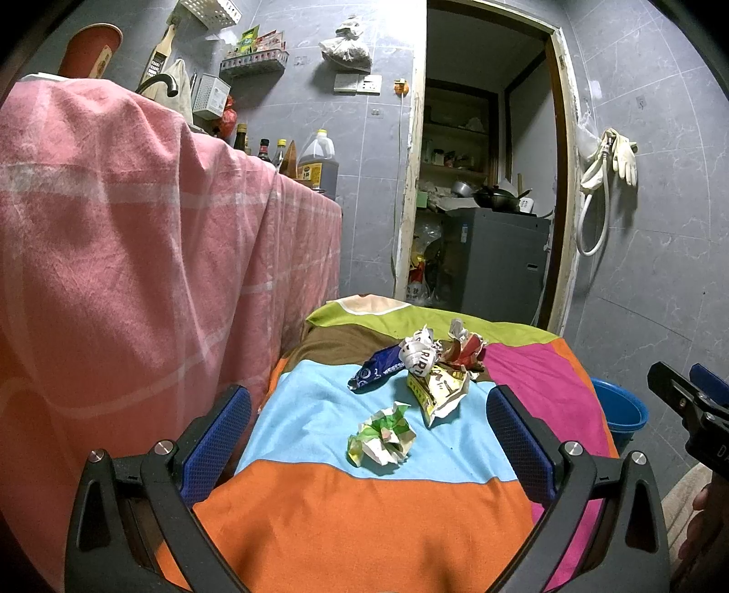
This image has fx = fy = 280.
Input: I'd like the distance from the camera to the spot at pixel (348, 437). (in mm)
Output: around 221 millimeters
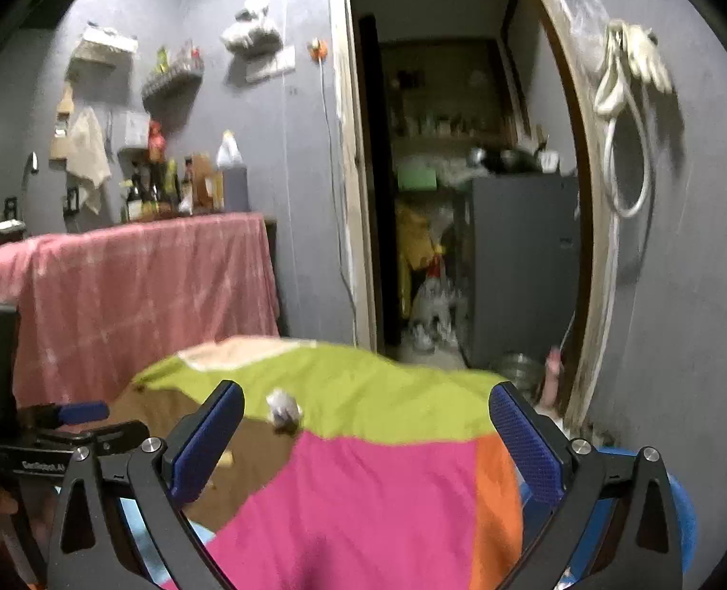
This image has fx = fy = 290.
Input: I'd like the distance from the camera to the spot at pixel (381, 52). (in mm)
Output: around 1636 millimeters
